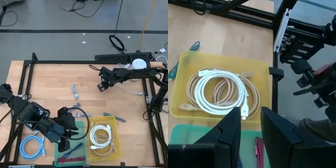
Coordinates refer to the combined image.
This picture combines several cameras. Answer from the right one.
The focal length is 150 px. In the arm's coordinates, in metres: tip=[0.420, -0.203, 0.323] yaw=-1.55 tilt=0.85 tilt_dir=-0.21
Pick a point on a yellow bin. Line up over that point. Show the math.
Yellow bin: at (180, 88)
Spot straight below the gripper: (209, 148)
Offset right in the image ≈ -0.094 m
Offset up in the image ≈ 0.159 m
Image right, in the arm's axes = (cos(yaw), sin(yaw)) = (cos(-1.55), sin(-1.55)) = (0.021, -1.000)
Image up, in the arm's axes = (-sin(yaw), cos(yaw)) = (1.000, 0.021)
Move = offset right × image right + offset up × image up = -0.094 × (0.021, -1.000) + 0.159 × (1.000, 0.021) = (0.157, 0.097) m
Target = tip + move = (0.420, -0.203) + (0.157, 0.097) = (0.577, -0.106) m
Length of the move = √(0.157² + 0.097²) = 0.185 m
Lined up before moving (within 0.02 m)? 0.185 ≥ 0.02, so no
